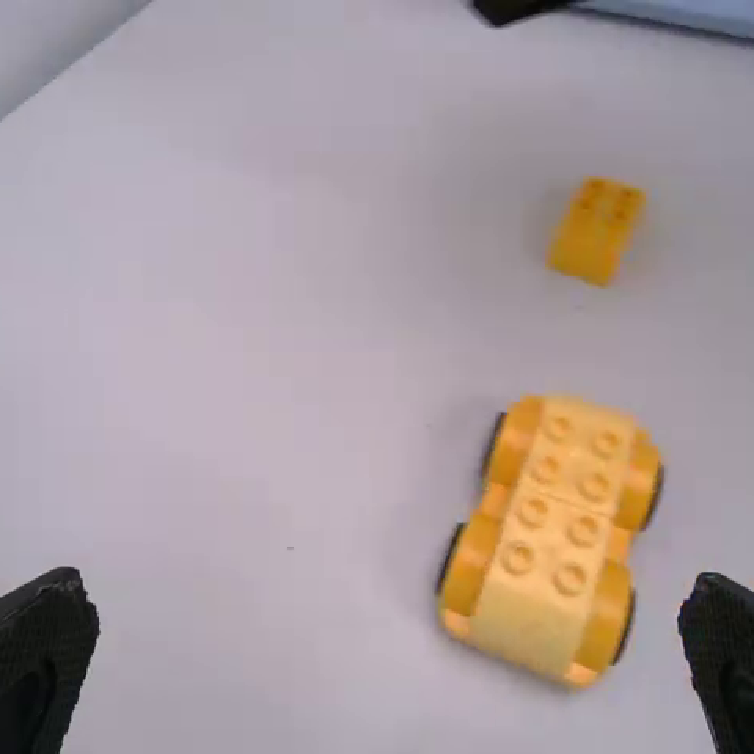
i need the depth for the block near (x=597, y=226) 0.285 metres
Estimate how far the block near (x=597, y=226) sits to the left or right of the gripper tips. right 0.100 metres
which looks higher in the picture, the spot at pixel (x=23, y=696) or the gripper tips the gripper tips
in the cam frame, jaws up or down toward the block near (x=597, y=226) up
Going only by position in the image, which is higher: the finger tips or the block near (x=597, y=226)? the block near (x=597, y=226)
